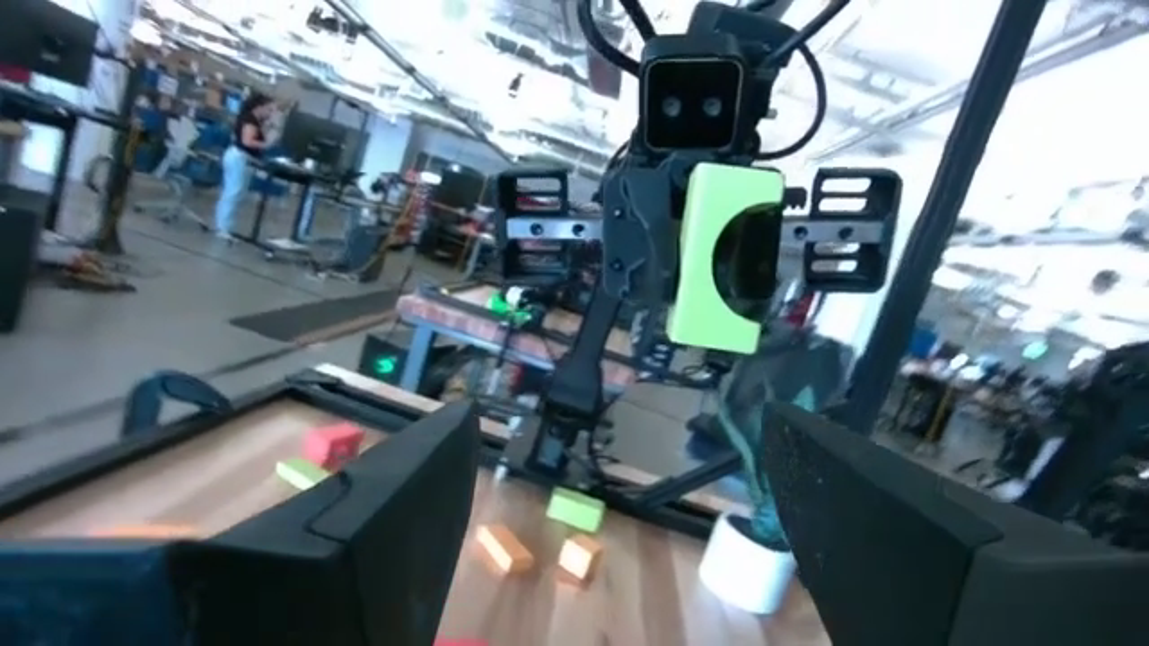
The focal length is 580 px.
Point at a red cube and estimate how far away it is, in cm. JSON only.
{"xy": [333, 440], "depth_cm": 65.4}
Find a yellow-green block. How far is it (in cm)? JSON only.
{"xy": [577, 510], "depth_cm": 70.4}
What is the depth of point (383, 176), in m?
5.664
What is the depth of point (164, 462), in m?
0.557
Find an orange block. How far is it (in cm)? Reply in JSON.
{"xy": [512, 557], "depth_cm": 56.7}
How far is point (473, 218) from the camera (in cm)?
563.5
